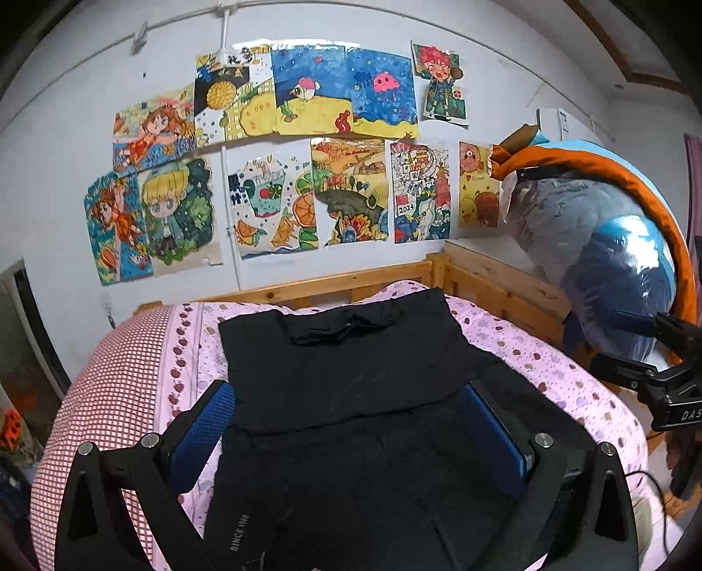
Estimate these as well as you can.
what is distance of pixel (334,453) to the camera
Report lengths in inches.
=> Approximately 12.8 inches.
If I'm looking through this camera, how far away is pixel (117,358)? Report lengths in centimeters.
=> Close to 36.0 centimeters.
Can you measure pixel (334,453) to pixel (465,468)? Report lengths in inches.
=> It's about 6.8 inches.
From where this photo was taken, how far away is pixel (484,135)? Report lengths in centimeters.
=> I'd estimate 88.0 centimeters.
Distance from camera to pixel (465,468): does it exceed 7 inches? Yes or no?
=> yes
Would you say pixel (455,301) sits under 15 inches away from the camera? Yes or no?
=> no
